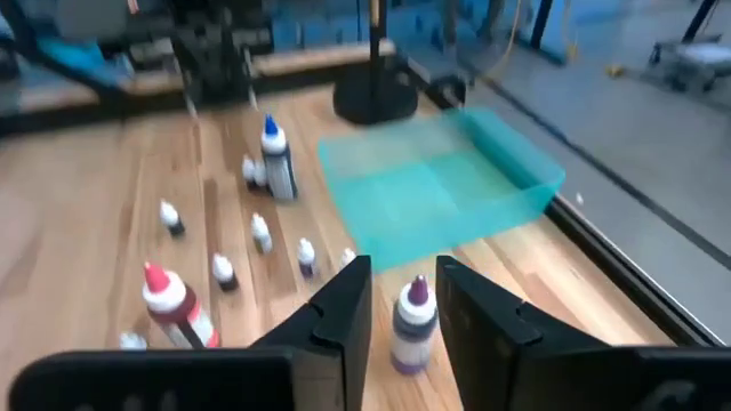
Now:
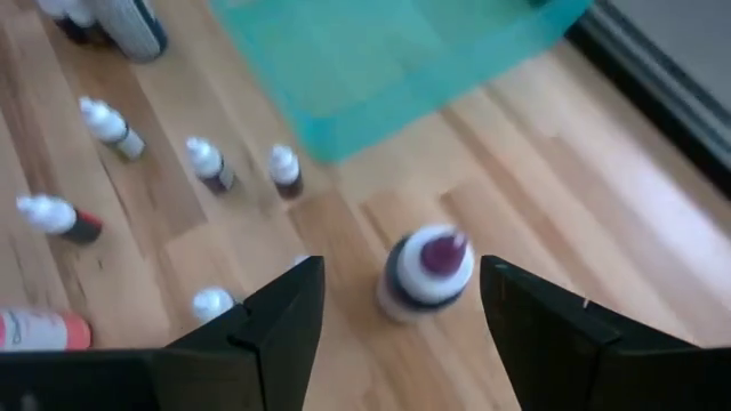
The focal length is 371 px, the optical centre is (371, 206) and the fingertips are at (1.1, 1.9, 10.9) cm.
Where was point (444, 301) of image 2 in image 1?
[422, 330]
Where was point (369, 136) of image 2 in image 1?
[403, 255]
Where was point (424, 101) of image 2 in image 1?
[440, 238]
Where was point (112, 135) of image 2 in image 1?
[261, 235]
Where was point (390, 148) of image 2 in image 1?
[417, 267]
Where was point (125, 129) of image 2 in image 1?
[267, 234]
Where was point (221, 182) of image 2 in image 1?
[311, 269]
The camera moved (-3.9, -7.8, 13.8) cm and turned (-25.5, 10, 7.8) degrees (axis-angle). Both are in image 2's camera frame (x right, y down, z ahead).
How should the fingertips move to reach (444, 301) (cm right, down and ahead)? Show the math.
In image 1: (422, 330)
Lens distortion: small
With the camera's turn undone = (422, 330) rotated by (25.5, -10, -7.8) degrees = (360, 157)
Shift in y = 157 − 301 = -144 px
Pixels from centre = 157 − 206 = -49 px
Depth = (focal length × move down − pixels from centre × move ahead) / shift = (371 × (-7.8) − (-49) × 13.8) / (-144) = (-2893.8 − (-676.2)) / (-144) = -2217.6 / (-144) = 15.4 cm
Right of the camera = (x − centre x) × depth / focal length = (444 − 371) × 15.4 / 371 = 3.0 cm
Down from the camera = (y − centre y) × depth / focal length = (301 − 206) × 15.4 / 371 = 3.9 cm
From the fingertips = (right, down, depth) − fingertips = (3.0, 3.9, 15.4) − (1.1, 1.9, 10.9) = (1.9, 2.0, 4.5) cm
Is that point where the fingertips would close? no
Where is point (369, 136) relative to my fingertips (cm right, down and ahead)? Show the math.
In image 1: (403, 255)
Lens distortion: small
With the camera's turn undone = (403, 255) rotated by (25.5, -10, -7.8) degrees = (332, 85)
Shift in y = 85 − 136 = -51 px
Pixels from centre = 85 − 206 = -121 px
Depth = (focal length × move down − pixels from centre × move ahead) / shift = (371 × (-7.8) − (-121) × 13.8) / (-51) = (-2893.8 − (-1669.8)) / (-51) = -1224 / (-51) = 24.0 cm
Right of the camera = (x − centre x) × depth / focal length = (369 − 371) × 24.0 / 371 = -0.1 cm
Down from the camera = (y − centre y) × depth / focal length = (136 − 206) × 24.0 / 371 = -4.5 cm
From the fingertips = (right, down, depth) − fingertips = (-0.1, -4.5, 24.0) − (1.1, 1.9, 10.9) = (-1.2, -6.4, 13.1) cm
Is that point where the fingertips would close? no
